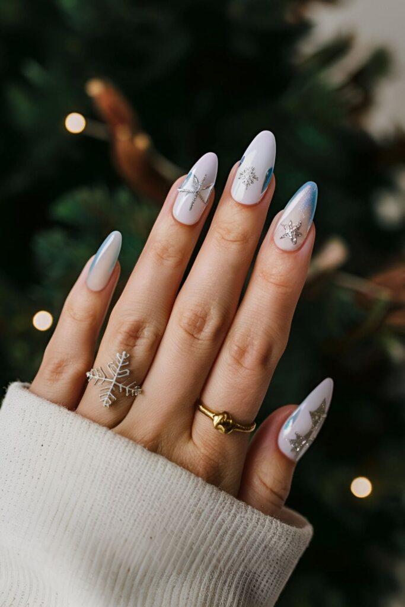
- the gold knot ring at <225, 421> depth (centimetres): 23.1
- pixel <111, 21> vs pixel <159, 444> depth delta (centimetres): 7.2
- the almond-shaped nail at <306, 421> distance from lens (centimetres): 24.1
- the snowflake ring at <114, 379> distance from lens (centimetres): 23.1
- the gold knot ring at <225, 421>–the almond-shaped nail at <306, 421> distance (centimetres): 2.6
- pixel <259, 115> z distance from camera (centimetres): 32.0
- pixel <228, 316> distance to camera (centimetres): 23.6
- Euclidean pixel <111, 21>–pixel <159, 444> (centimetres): 16.2
